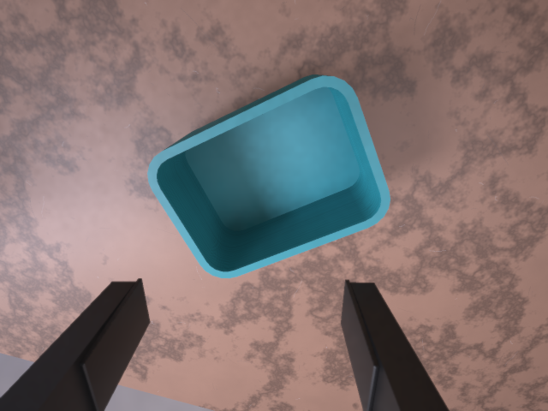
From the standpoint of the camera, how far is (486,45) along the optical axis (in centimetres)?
21.9

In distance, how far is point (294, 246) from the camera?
0.703 ft

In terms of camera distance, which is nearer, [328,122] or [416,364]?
[416,364]

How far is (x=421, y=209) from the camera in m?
0.269

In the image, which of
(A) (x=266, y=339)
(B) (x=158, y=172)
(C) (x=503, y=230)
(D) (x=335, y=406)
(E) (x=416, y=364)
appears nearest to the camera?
(E) (x=416, y=364)

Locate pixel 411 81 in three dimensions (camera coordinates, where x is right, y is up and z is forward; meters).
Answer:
(0.100, 0.090, 0.229)

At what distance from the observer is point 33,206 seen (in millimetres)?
279

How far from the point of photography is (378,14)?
213 mm

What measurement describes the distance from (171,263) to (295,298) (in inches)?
4.91

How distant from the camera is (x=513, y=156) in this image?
9.78 inches

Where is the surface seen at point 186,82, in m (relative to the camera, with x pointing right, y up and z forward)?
(-0.065, 0.091, 0.234)

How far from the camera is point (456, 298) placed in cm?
30.4

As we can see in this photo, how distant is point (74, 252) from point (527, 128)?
15.70 inches

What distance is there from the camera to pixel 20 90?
0.240 m

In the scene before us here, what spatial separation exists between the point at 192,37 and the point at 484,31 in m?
0.202

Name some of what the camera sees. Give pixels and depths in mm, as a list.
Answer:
- bin [273,178]: 258 mm

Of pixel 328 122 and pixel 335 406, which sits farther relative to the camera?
pixel 335 406

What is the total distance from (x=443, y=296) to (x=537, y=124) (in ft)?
0.548
